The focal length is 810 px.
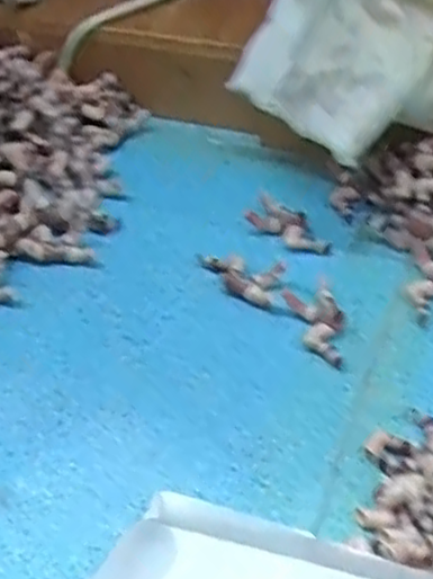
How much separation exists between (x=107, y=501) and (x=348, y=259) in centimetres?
19.6

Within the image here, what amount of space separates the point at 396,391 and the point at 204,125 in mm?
267

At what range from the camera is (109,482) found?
38.2 centimetres

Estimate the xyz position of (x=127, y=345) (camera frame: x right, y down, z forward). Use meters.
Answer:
(-0.047, 0.030, 0.437)

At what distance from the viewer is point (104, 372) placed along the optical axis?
0.430m

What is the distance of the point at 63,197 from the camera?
514 millimetres

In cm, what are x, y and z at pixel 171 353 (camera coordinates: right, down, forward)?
(-2.4, 3.4, 43.2)

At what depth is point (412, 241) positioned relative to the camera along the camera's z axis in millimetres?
464

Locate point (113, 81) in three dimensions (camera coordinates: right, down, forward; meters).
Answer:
(-0.068, -0.135, 0.568)

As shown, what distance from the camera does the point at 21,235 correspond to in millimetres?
489

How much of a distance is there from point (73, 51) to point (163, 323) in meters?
0.228

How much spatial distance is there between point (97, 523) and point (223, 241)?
0.192 metres

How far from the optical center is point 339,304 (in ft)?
1.439

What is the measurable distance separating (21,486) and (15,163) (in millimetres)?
215

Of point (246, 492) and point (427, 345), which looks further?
point (427, 345)

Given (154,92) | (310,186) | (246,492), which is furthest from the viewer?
(154,92)

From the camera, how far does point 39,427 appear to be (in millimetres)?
408

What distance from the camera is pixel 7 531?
1.198 feet

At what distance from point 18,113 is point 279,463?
295 mm

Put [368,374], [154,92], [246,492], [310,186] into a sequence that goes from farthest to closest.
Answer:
1. [154,92]
2. [310,186]
3. [368,374]
4. [246,492]

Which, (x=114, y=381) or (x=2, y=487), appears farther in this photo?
(x=114, y=381)

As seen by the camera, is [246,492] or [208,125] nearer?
[246,492]

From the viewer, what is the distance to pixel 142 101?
59.0cm
